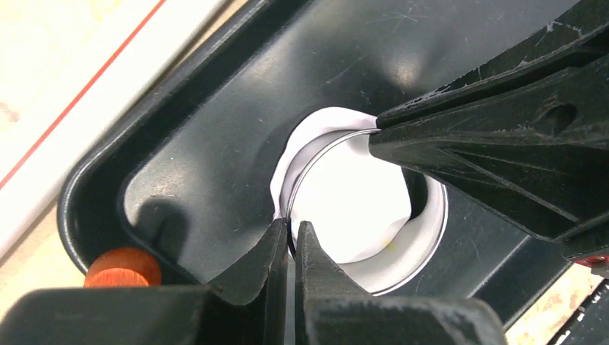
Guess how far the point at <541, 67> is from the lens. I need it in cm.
8.1 centimetres
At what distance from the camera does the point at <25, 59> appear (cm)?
12.9 centimetres
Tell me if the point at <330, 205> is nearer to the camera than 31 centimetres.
Yes
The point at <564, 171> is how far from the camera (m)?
0.095 metres
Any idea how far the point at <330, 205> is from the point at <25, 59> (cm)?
14.4 centimetres
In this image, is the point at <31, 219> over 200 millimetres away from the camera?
No
